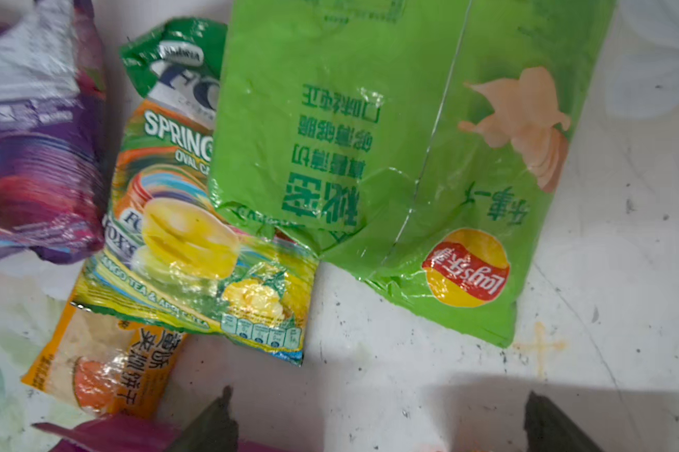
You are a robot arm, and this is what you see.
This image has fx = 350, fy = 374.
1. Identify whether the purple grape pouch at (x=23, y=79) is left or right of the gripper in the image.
left
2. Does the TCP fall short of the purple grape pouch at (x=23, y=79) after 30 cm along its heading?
nope
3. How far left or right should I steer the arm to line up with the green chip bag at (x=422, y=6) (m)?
0.019 m right
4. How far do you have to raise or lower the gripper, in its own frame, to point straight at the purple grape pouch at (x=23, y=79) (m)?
0.067 m up
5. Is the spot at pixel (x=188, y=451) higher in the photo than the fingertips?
nope
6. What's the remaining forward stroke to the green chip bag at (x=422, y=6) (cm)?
about 9.3 cm
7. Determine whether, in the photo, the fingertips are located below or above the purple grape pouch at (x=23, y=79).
below
